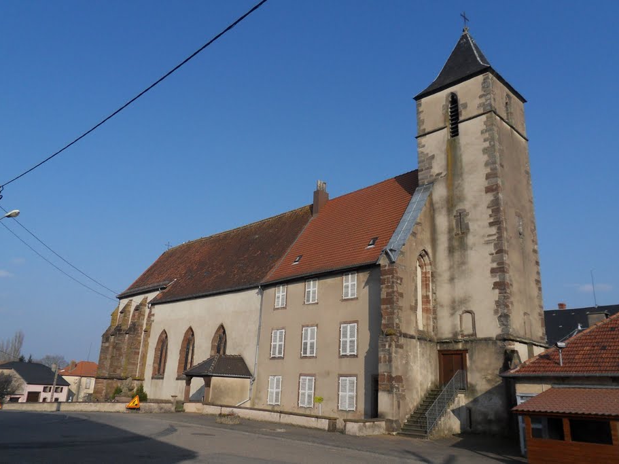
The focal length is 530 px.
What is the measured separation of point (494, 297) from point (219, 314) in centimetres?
1616

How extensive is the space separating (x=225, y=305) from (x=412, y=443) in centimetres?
1586

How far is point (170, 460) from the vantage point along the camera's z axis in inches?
447

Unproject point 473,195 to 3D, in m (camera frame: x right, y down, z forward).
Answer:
(7.20, -1.60, 22.81)

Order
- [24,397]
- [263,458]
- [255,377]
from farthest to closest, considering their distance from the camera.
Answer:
[24,397] → [255,377] → [263,458]

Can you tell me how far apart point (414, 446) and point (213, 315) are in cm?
1713

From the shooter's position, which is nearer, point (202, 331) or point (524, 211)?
point (524, 211)

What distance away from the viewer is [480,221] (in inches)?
873

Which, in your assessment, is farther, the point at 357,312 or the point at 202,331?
the point at 202,331

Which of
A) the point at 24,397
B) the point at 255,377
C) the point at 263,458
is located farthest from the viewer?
the point at 24,397

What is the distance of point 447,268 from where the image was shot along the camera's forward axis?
74.8ft

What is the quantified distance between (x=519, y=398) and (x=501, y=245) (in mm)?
6792

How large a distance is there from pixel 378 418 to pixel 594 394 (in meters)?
7.89

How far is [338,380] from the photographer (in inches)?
889

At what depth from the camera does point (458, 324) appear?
850 inches

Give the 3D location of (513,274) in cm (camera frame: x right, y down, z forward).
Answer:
(833, 172, 2126)

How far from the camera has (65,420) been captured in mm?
22278

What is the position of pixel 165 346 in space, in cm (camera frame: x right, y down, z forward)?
(-941, 751, 3465)

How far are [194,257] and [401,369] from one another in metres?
23.6

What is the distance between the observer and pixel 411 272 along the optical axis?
22075 millimetres

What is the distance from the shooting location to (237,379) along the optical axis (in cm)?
2686

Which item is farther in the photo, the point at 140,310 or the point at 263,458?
the point at 140,310

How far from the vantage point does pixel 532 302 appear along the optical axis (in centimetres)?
2233
